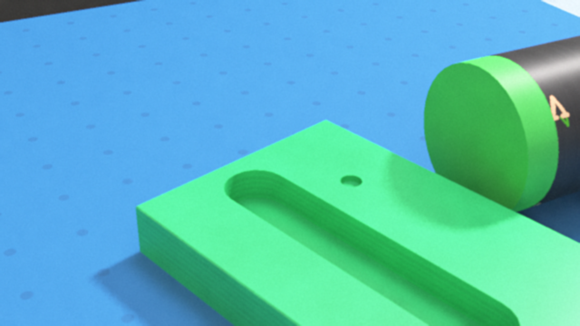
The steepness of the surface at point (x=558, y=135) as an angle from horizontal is 64 degrees.
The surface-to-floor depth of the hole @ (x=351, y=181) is 0.3 cm.
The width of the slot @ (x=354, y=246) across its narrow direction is 2.6 cm.
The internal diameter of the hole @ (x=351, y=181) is 0.9 cm.
